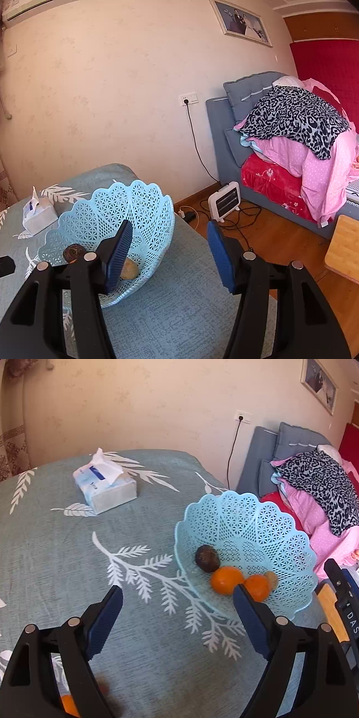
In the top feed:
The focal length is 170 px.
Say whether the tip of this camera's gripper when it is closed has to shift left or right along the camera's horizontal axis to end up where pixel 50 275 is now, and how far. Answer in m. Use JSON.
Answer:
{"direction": "left", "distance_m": 0.051}

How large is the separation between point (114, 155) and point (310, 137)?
1.277 metres

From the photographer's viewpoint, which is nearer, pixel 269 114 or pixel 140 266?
pixel 140 266

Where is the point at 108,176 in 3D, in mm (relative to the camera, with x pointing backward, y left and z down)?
(-487, 214, -11)

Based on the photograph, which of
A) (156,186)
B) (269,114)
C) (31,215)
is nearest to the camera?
(156,186)

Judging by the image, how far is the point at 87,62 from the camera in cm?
85.1

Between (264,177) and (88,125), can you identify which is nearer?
(88,125)

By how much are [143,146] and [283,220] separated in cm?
121.4

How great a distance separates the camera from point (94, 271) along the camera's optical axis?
6.3cm

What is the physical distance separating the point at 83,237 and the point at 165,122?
116.5cm

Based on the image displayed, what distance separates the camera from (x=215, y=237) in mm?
98

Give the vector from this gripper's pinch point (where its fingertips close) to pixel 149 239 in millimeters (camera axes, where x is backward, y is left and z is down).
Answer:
(-93, 32, 46)

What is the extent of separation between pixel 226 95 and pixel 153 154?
0.915 m

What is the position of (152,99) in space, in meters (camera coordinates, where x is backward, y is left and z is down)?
(-1.169, 0.195, -0.605)

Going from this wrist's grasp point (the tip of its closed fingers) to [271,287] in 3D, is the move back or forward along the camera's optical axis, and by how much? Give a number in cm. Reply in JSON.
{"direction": "back", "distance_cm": 6.6}

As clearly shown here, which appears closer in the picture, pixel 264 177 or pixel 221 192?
pixel 264 177

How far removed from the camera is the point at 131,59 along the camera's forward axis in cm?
99.7

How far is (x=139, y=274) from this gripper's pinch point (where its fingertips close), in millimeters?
97

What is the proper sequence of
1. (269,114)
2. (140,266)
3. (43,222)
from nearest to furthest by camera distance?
(140,266) → (43,222) → (269,114)

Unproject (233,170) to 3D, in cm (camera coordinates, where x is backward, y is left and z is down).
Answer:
(-143.9, -47.3, -7.9)

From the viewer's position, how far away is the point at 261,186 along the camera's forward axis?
3.850 feet

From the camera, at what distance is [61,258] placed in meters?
0.194

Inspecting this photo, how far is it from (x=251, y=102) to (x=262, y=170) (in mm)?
624

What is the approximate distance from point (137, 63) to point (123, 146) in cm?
65.0

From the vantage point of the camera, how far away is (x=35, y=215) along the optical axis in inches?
11.13

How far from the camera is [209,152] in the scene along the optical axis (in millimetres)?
1546

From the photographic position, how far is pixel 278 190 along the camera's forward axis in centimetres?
103.6
